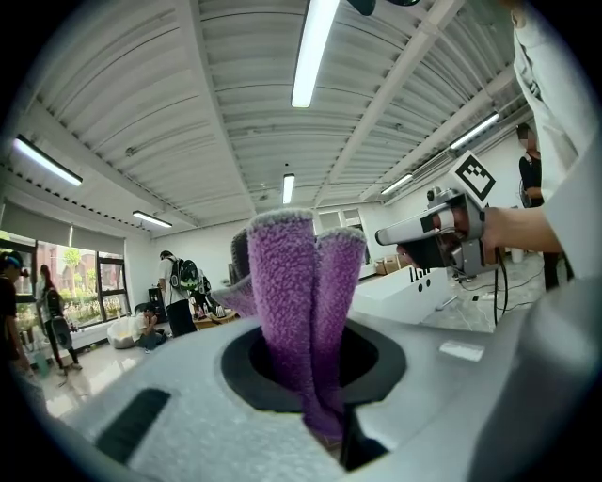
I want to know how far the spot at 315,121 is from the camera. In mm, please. roughly 1651 mm
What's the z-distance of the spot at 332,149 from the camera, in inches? roughly 90.3 in
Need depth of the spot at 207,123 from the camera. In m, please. roughly 1.238 m
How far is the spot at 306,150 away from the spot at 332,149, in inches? roughly 19.3 in
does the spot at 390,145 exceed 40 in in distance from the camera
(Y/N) Y
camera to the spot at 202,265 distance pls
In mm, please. roughly 3745 mm
